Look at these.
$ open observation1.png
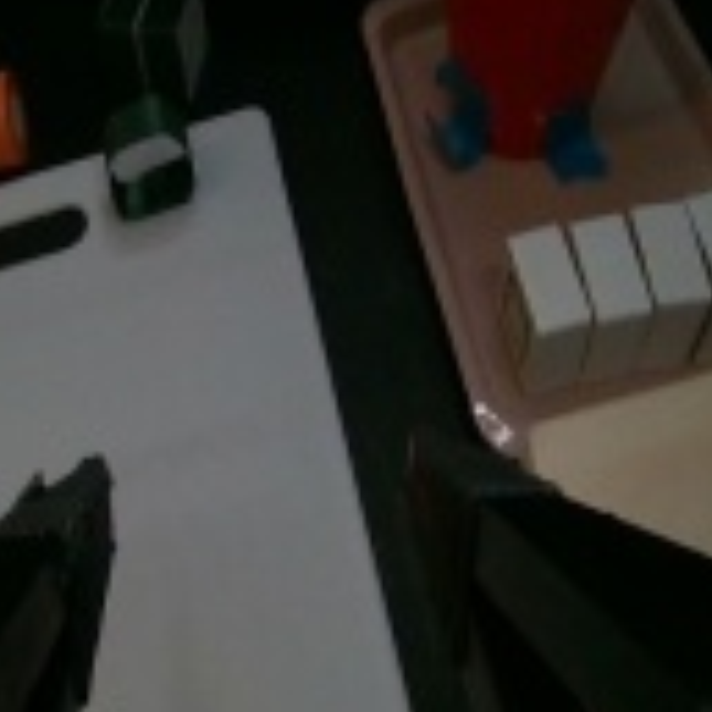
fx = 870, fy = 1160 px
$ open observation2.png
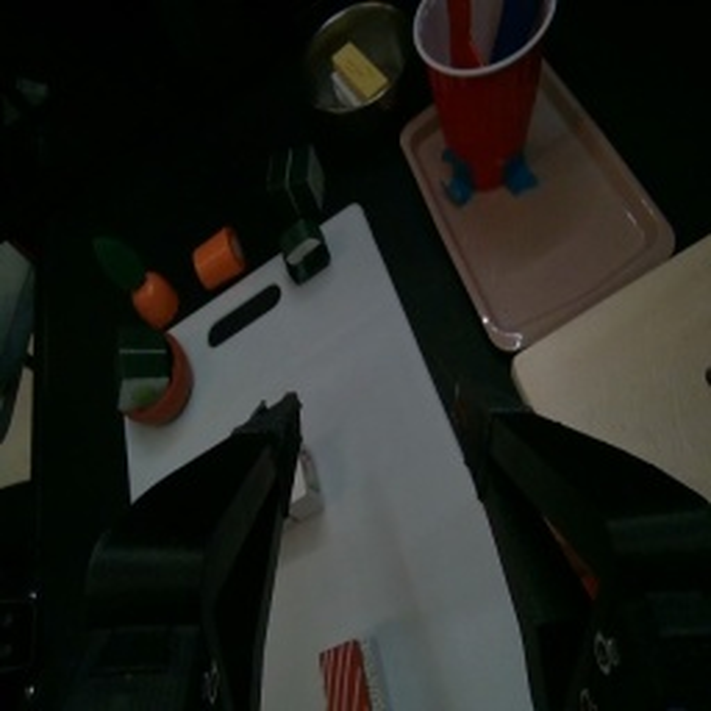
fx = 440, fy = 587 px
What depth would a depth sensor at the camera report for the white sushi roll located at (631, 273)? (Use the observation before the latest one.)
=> 353 mm
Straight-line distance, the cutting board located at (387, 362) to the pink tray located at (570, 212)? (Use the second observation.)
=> 181 mm
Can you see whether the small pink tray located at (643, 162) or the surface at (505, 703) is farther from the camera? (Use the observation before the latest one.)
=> The small pink tray located at (643, 162)
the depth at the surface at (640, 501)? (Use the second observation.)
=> 75 mm
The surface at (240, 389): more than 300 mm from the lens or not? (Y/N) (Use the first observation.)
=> Y
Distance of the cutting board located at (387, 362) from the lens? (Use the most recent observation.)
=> 367 mm
